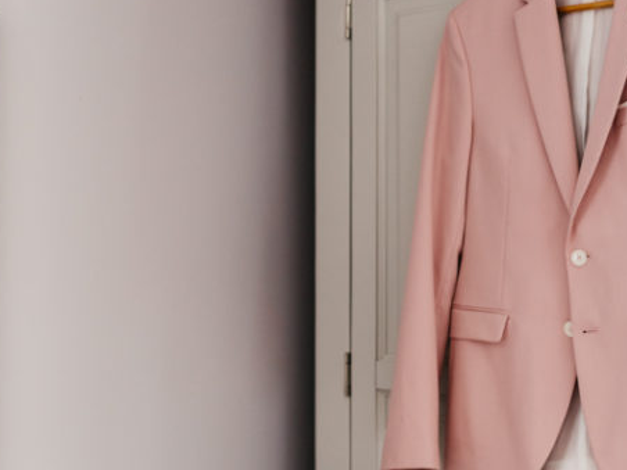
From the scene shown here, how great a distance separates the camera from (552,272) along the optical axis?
1.89m

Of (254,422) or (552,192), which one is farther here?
(254,422)

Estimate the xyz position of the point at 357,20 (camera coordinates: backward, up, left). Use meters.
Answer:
(-2.28, 0.42, -0.08)

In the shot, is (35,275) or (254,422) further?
(254,422)

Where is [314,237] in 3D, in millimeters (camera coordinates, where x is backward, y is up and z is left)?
(-2534, -6, -1)

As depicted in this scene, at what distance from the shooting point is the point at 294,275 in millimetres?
2479

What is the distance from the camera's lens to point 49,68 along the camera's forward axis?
2.03m

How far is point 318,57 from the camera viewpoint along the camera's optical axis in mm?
2329

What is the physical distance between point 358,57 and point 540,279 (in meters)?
0.62

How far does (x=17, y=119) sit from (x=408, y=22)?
751 mm

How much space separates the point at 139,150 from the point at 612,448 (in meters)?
1.00

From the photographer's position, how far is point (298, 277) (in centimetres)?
249

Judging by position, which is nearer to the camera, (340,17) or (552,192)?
(552,192)

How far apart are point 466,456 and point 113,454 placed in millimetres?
640

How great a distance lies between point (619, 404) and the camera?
181cm

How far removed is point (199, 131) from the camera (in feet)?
7.49

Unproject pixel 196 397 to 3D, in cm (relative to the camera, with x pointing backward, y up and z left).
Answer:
(-226, -32, 23)

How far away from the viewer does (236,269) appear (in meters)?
2.35

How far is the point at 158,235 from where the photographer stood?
2197mm

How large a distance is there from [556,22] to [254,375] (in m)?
0.94

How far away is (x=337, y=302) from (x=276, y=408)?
0.97 ft
